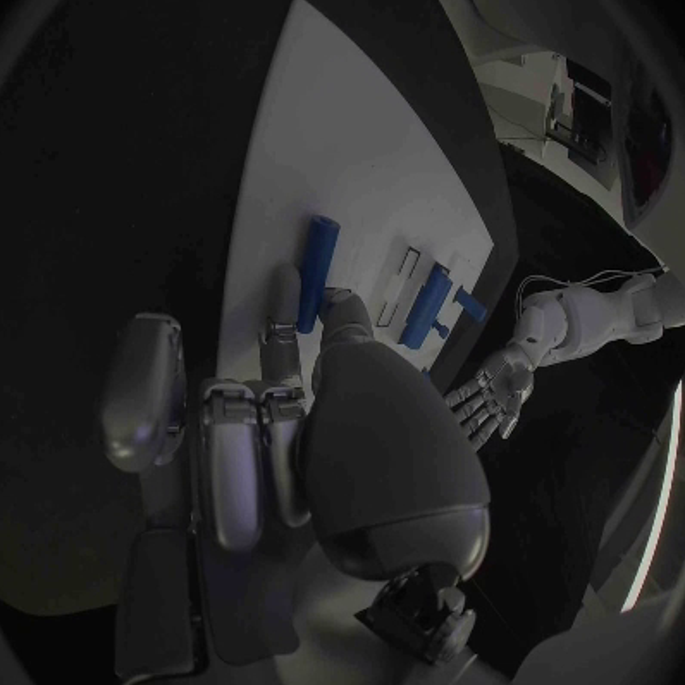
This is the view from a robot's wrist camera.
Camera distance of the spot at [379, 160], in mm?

Approximately 119 millimeters.

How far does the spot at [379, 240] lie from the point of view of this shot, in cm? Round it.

15 centimeters, roughly.

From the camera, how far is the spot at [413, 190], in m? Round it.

Depth: 0.15 meters.

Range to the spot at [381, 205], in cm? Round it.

Roughly 14 centimeters.

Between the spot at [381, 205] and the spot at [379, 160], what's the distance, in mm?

Roughly 24 millimeters in a straight line.

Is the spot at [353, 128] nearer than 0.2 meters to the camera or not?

yes

